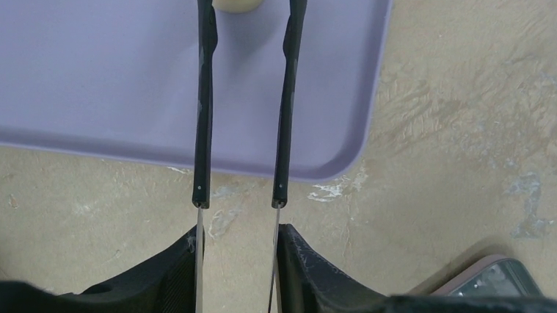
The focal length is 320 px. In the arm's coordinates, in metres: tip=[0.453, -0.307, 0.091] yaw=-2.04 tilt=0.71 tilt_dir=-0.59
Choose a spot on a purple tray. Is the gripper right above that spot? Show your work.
Purple tray: pixel (73, 69)
Where the gripper would land: (239, 200)
Offset right in the picture ≈ -0.101 m
Offset up in the picture ≈ 0.084 m
Picture right, in the arm's axes = (cos(yaw), sin(yaw)) = (cos(-2.04), sin(-2.04)) = (-0.452, -0.892)
Picture up, in the arm's axes = (-sin(yaw), cos(yaw)) = (0.892, -0.452)
Move = offset right × picture right + offset up × picture up = -0.101 × (-0.452, -0.892) + 0.084 × (0.892, -0.452) = (0.121, 0.052) m
Goal = tip + move = (0.453, -0.307) + (0.121, 0.052) = (0.574, -0.255) m
Distance to move = √(0.121² + 0.052²) = 0.132 m
Lined up (within 0.02 m)? 0.132 ≥ 0.02, so no
